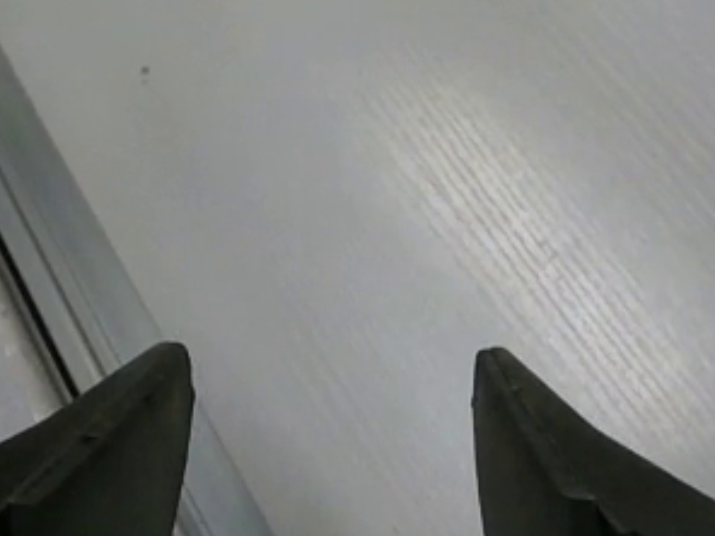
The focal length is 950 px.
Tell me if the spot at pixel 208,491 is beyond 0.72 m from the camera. No.
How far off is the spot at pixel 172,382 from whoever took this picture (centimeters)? Looks like 13.8 cm.
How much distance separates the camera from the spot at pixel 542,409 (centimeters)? Close to 11.4 cm.
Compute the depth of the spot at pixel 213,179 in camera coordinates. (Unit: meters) Approximately 0.335 m.
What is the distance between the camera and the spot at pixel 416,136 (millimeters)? It's about 314 mm away.
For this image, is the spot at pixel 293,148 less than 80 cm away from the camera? Yes.
